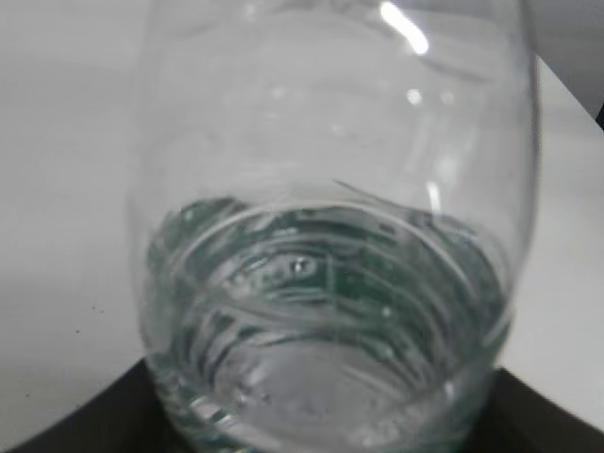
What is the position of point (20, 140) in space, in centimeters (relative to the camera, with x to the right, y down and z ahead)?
(-16.8, -4.2, 27.9)

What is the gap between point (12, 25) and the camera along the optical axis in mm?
407

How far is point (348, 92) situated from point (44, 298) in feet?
0.812

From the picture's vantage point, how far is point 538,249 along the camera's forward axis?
24.2 centimetres

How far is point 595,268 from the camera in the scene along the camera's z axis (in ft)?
0.768

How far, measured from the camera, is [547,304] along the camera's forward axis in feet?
0.703

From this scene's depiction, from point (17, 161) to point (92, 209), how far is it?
6.4 cm

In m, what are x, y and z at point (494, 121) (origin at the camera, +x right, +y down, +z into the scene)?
(0.140, -0.065, 0.340)

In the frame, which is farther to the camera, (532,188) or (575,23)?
(575,23)

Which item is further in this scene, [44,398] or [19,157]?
[19,157]

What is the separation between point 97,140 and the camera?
286 millimetres

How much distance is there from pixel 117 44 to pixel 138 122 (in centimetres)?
13.1

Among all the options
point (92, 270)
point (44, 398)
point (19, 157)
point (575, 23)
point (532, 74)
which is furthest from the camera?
point (575, 23)

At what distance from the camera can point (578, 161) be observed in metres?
0.309

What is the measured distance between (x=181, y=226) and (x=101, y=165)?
0.233ft

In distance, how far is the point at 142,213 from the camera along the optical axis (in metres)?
0.243

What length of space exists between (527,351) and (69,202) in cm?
22.7

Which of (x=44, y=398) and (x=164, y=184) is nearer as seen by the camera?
(x=44, y=398)

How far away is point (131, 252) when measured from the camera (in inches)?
8.87

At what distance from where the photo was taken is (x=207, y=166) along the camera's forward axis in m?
0.277

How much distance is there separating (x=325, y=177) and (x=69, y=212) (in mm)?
140

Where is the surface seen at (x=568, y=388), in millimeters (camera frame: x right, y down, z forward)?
(104, 69, 182)

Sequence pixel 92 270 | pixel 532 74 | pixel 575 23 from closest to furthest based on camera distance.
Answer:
1. pixel 92 270
2. pixel 532 74
3. pixel 575 23
